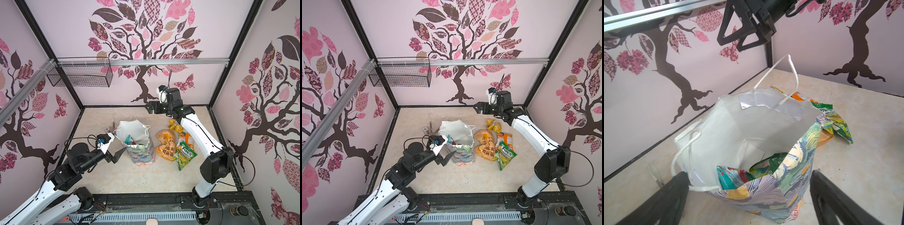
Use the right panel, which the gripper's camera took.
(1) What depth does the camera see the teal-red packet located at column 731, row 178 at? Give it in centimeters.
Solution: Around 29.0 centimeters.
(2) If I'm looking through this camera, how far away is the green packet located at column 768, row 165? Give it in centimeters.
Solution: Looks like 37.1 centimeters.
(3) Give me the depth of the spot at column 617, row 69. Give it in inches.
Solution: 15.8 inches or so.
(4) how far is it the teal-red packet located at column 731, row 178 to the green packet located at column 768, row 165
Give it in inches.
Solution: Best guess: 4.9 inches.
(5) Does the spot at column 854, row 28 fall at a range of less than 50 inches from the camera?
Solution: yes
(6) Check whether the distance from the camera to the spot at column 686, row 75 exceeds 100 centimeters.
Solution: no
